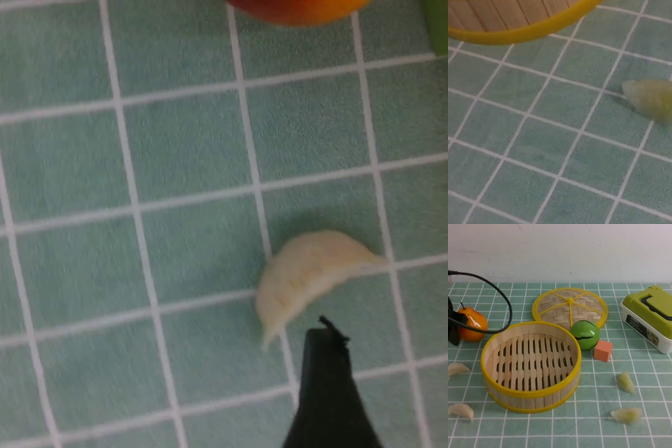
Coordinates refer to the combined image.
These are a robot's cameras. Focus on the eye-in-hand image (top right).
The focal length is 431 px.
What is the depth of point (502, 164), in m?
0.33
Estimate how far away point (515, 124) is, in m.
0.34
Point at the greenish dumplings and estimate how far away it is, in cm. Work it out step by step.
Position in the image: (662, 100)
Opposite edges: (655, 121), (660, 79)
Size in pixels = sqrt((660 - 655)^2 + (121 - 79)^2) = 42 px
Physical size ≈ 3.1 cm
Distance = focal length * physical size / size in pixels = 431 * 3.1 / 42 = 31.8 cm
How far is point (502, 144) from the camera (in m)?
0.34
